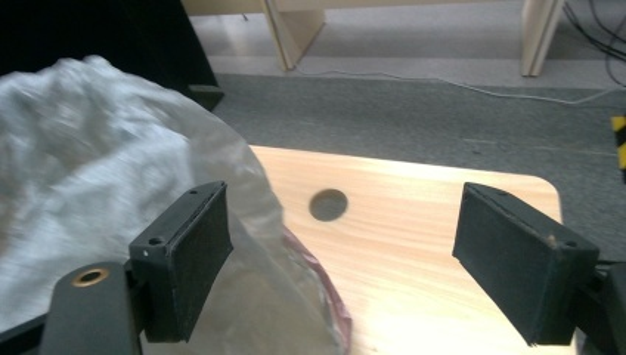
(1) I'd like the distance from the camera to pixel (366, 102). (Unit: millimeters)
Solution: 1518 millimeters
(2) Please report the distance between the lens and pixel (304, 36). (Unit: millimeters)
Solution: 1902 millimeters
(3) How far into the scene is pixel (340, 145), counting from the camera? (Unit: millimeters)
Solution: 1375 millimeters
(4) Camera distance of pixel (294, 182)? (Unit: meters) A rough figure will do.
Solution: 0.44 meters
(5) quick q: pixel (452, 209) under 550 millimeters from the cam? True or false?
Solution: true
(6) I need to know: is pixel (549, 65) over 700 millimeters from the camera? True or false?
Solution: true
